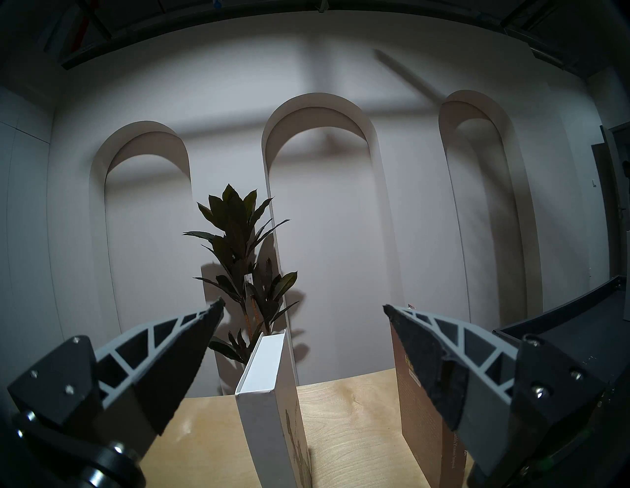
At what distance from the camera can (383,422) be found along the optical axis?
46.1cm

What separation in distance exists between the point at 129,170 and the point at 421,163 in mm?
2151

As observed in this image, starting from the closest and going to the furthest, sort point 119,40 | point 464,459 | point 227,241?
point 464,459, point 227,241, point 119,40

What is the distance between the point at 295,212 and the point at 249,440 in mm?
1584

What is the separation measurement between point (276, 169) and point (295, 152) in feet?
0.614

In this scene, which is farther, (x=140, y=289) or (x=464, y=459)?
(x=140, y=289)

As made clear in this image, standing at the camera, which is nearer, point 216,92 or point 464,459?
point 464,459

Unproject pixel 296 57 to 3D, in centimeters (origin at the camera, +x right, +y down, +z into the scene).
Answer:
(-9.0, -133.4, 158.3)

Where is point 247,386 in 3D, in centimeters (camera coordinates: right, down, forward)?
(-6.3, 14.6, 23.1)

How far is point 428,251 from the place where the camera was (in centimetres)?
158.9

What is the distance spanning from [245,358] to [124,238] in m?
1.273

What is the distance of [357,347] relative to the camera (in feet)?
5.690

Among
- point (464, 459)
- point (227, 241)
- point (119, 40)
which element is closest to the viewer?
point (464, 459)

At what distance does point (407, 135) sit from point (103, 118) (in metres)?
2.227

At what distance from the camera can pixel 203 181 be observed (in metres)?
1.510

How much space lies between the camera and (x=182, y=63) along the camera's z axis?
1.527 m

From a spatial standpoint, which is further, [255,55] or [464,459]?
[255,55]

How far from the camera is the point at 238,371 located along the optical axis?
149.0 cm

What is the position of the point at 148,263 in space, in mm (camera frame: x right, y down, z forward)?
(-1164, 155, 1640)

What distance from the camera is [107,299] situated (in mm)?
1537

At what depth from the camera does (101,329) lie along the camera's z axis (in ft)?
4.679

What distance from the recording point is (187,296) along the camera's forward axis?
64.81 inches

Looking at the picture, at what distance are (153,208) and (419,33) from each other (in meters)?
2.534
